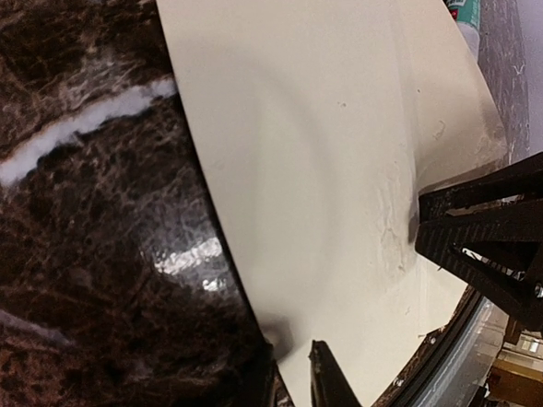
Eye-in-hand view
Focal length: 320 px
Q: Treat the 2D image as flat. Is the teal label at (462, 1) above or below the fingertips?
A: In the 2D image, the teal label at (462, 1) is above the fingertips.
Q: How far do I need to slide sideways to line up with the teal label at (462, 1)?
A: Something like 4.0 inches to the right.
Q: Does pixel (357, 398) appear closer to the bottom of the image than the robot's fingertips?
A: Yes.
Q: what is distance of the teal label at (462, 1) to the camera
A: The depth is 5.8 inches.
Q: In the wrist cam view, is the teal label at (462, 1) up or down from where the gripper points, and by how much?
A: The teal label at (462, 1) is 5.1 inches up.
